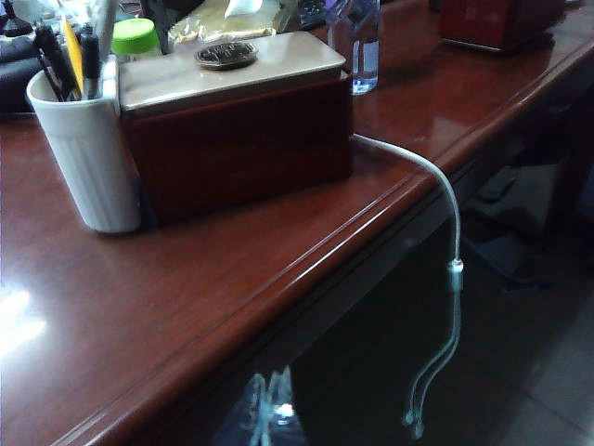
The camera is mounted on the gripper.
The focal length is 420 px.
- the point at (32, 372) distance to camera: 8.9 in
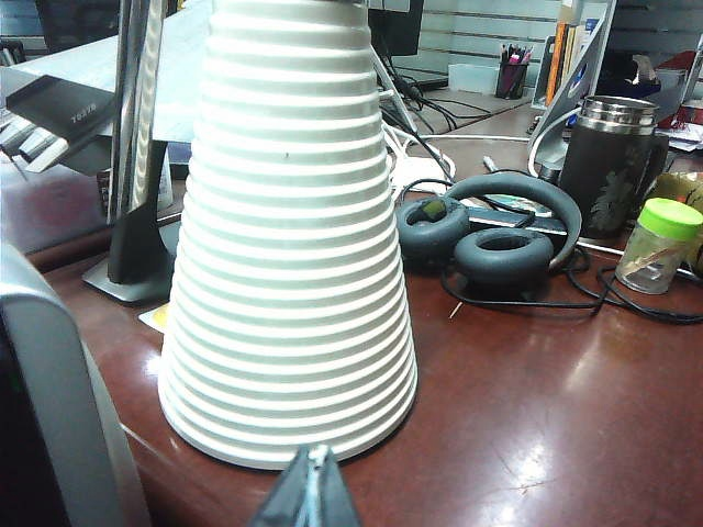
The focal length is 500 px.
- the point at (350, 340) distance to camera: 10.3 in
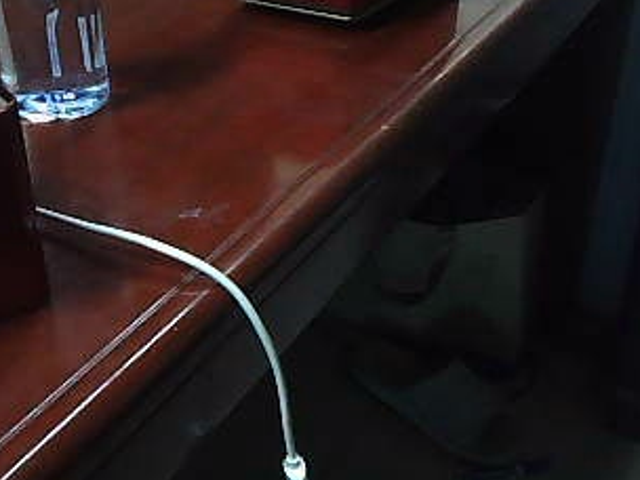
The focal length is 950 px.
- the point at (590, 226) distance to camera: 55.2 in
